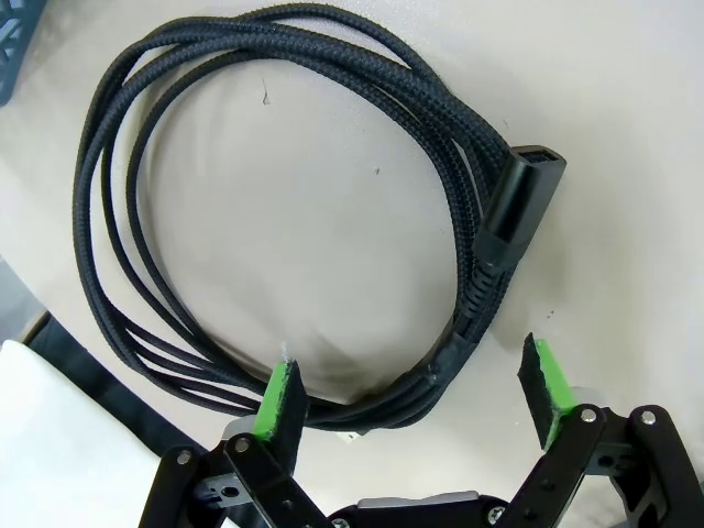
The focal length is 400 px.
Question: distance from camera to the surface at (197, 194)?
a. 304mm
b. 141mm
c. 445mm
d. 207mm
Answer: b

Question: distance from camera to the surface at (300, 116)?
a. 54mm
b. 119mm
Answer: b

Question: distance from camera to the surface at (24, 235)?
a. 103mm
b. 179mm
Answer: b

